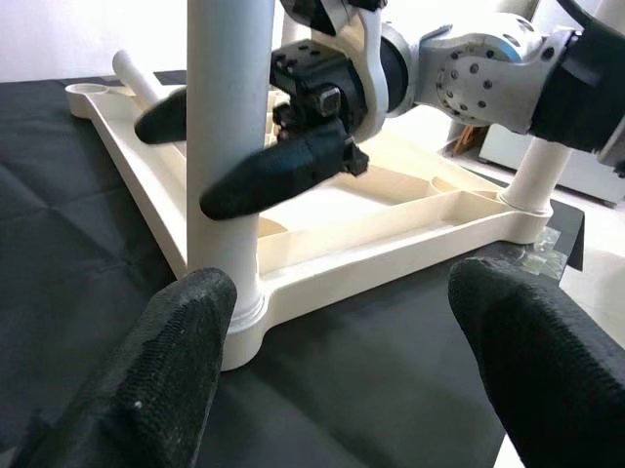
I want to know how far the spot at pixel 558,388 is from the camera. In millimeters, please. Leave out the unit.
64
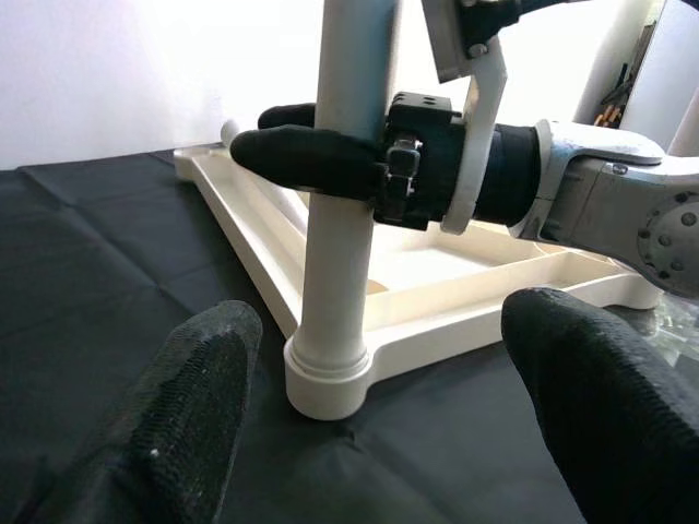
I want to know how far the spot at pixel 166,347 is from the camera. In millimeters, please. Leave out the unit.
75
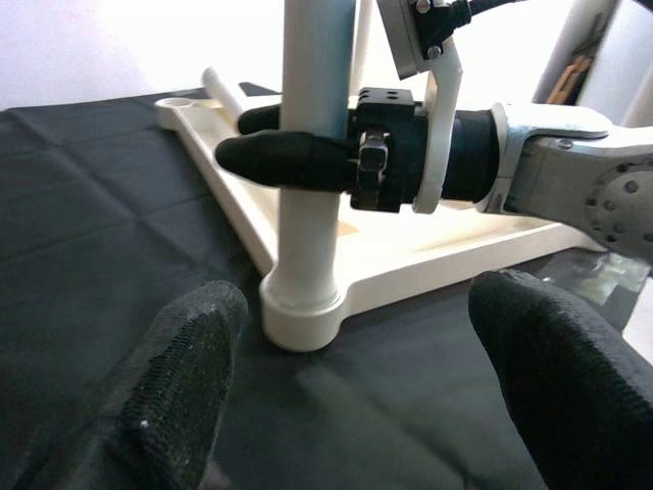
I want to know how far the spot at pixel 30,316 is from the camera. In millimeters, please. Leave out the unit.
293
